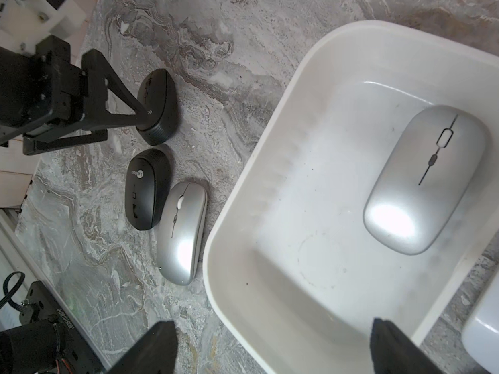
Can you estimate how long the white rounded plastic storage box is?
24.5 cm
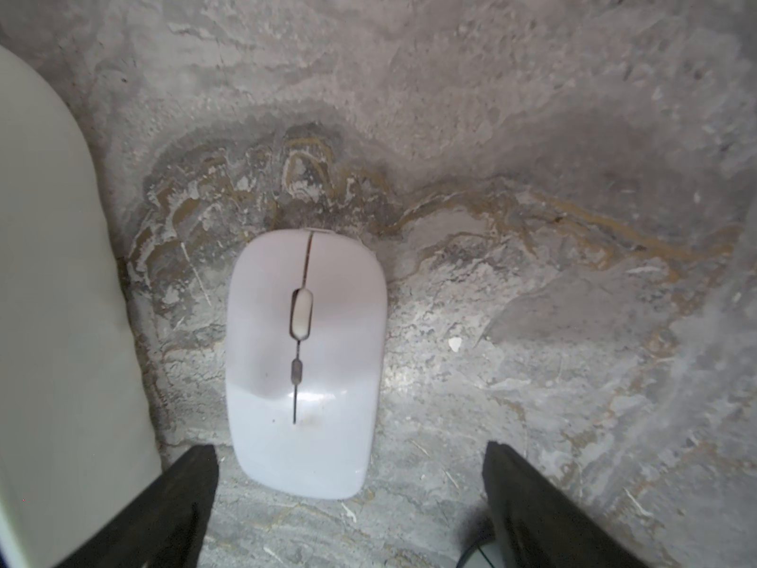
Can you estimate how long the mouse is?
10.3 cm
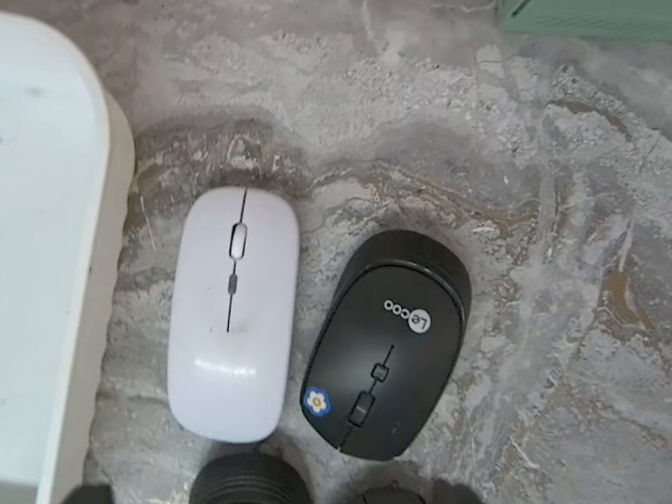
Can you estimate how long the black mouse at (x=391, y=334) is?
9.9 cm
